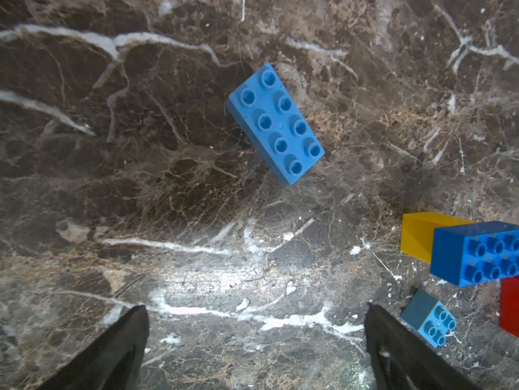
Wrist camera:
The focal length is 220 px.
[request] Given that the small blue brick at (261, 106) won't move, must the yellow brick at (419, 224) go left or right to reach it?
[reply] left
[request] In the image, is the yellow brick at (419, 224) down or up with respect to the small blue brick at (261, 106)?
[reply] down
